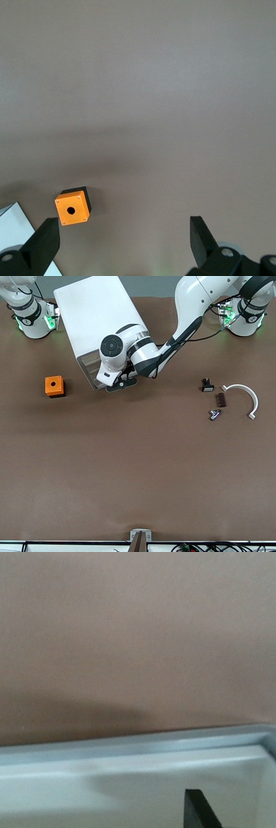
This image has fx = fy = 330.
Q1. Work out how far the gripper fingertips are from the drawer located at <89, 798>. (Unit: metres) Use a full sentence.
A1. The drawer located at <89, 798> lies roughly 0.039 metres from the fingertips.

